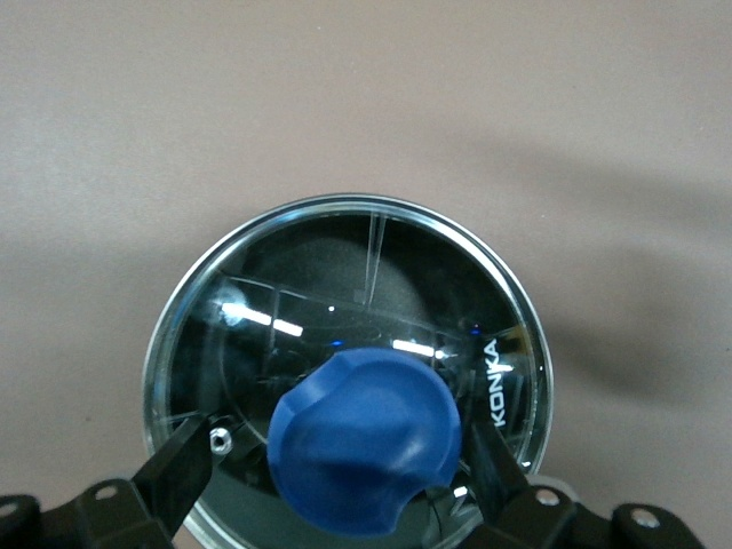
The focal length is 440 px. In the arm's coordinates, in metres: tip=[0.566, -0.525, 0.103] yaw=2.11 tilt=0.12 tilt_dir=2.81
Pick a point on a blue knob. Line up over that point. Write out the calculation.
Blue knob: at (364, 435)
Where the gripper would land: (341, 447)
Gap right in the image ~ 0.006 m
Gap up in the image ~ 0.015 m
Image right, in the arm's axes = (cos(yaw), sin(yaw)) = (cos(2.11), sin(2.11)) = (-0.513, 0.858)
Image up, in the arm's axes = (-sin(yaw), cos(yaw)) = (-0.858, -0.513)
Move = gap right * image right + gap up * image up = 0.006 * (-0.513, 0.858) + 0.015 * (-0.858, -0.513) = (-0.016, -0.003) m
Goal = tip + move = (0.566, -0.525) + (-0.016, -0.003) = (0.550, -0.528) m
Length of the move = sqrt((-0.016)**2 + (-0.003)**2) = 0.016 m
Lined up to begin with (within 0.02 m)? 0.016 < 0.02, so yes
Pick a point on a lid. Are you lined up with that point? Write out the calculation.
Lid: at (334, 273)
Where the gripper would land: (341, 447)
Gap right in the image ~ 0.000 m
Gap up in the image ~ 0.064 m
Image right, in the arm's axes = (cos(yaw), sin(yaw)) = (cos(2.11), sin(2.11)) = (-0.513, 0.858)
Image up, in the arm's axes = (-sin(yaw), cos(yaw)) = (-0.858, -0.513)
Move = gap right * image right + gap up * image up = 0.000 * (-0.513, 0.858) + 0.064 * (-0.858, -0.513) = (-0.055, -0.033) m
Goal = tip + move = (0.566, -0.525) + (-0.055, -0.033) = (0.511, -0.558) m
Length of the move = sqrt((-0.055)**2 + (-0.033)**2) = 0.064 m
Lined up (within 0.02 m)? 0.064 >= 0.02, so no
